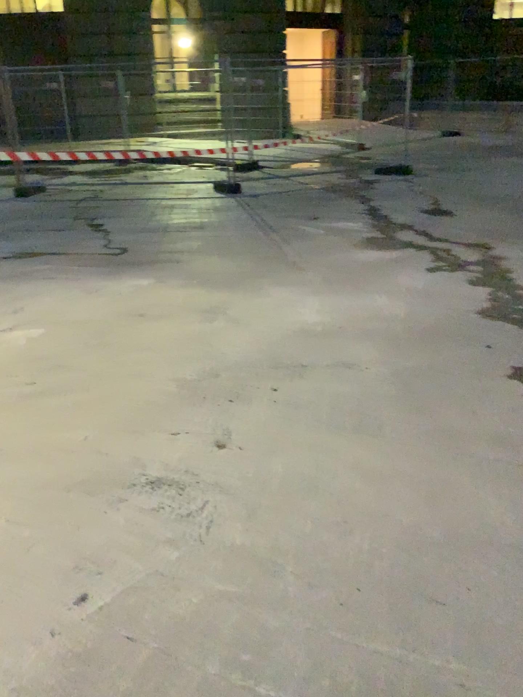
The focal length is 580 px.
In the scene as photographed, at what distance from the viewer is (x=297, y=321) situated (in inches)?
158

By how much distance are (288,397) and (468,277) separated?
2.55 m

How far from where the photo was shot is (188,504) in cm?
221

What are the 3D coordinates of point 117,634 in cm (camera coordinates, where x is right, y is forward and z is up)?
(-41, 167, -85)

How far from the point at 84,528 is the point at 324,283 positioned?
3199mm

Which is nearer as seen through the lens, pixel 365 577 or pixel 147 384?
pixel 365 577

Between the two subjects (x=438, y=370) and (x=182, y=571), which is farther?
(x=438, y=370)

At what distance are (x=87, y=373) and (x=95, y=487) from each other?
1134 millimetres

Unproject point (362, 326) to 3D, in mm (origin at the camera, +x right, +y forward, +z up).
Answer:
(687, 3898, 95)

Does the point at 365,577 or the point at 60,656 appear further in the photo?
the point at 365,577

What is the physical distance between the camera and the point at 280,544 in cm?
201

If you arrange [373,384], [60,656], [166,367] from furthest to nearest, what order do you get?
[166,367]
[373,384]
[60,656]

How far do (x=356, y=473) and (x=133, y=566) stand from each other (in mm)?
963

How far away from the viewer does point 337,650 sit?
5.32 ft

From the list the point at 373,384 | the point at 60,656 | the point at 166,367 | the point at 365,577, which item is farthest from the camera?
the point at 166,367

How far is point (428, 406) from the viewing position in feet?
9.51

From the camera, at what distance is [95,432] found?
270 cm

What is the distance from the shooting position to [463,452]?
2520 mm

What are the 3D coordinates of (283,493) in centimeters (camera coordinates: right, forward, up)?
(9, 227, -60)

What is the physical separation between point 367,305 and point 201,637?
3.02m

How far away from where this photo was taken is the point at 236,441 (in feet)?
8.58

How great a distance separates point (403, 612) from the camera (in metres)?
1.74

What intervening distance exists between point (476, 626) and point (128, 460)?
4.85 ft
